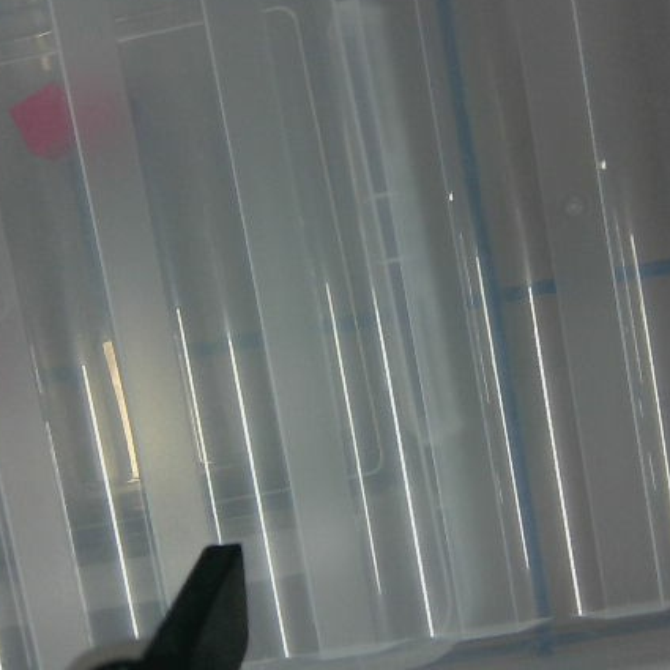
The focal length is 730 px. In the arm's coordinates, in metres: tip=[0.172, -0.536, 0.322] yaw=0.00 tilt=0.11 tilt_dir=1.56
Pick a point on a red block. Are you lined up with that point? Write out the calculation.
Red block: at (43, 119)
Where the gripper would land: (428, 376)
Gap right in the picture: about -0.243 m
Gap up in the picture: about 0.172 m
Picture right, in the arm's axes = (cos(yaw), sin(yaw)) = (cos(0.00), sin(0.00)) = (1.000, 0.000)
Picture up, in the arm's axes = (-sin(yaw), cos(yaw)) = (0.000, 1.000)
Move = gap right * picture right + gap up * picture up = -0.243 * (1.000, 0.000) + 0.172 * (0.000, 1.000) = (-0.243, 0.172) m
Target = tip + move = (0.172, -0.536) + (-0.243, 0.172) = (-0.071, -0.364) m
Length of the move = sqrt((-0.243)^2 + 0.172^2) = 0.298 m
Lined up (within 0.02 m)? 0.298 >= 0.02, so no
